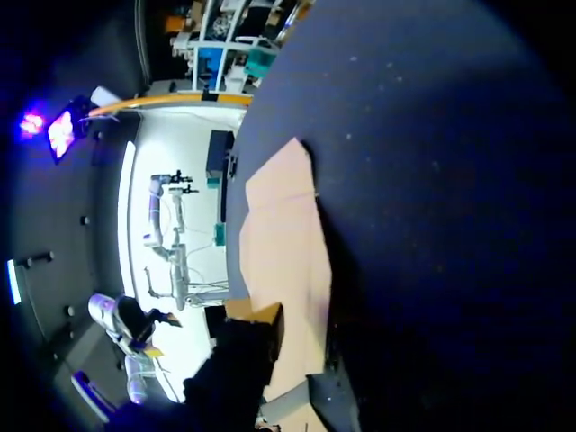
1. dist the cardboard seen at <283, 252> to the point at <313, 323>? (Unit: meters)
approximately 0.07 meters
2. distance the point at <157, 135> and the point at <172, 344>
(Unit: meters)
approximately 3.80 meters
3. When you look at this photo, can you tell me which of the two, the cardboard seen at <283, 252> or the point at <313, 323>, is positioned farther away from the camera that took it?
the cardboard seen at <283, 252>
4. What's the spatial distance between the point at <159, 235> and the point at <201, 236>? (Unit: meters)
approximately 1.84 meters
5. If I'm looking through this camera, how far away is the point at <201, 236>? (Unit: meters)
approximately 2.75 meters
